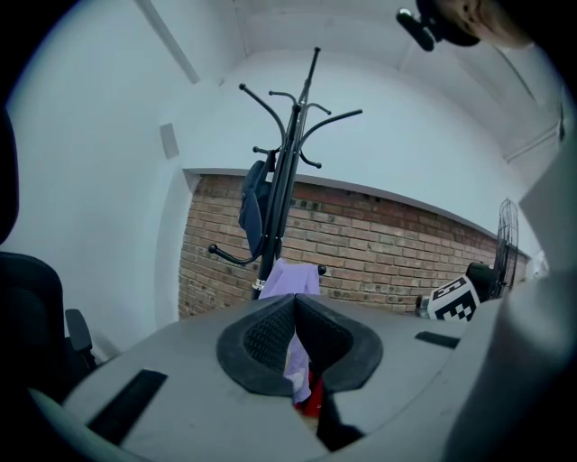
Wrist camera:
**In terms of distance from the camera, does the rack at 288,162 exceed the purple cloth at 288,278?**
Yes

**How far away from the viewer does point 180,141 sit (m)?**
Point 180,141 has a depth from the camera of 0.64 m.

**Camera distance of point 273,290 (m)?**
Seen from the camera, point 273,290 lies at a depth of 0.27 m.

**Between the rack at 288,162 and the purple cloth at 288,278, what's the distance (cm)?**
The straight-line distance between the rack at 288,162 and the purple cloth at 288,278 is 28 cm.

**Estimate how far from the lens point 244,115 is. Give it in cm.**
From the lens, point 244,115 is about 69 cm away.

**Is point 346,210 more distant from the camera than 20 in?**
Yes

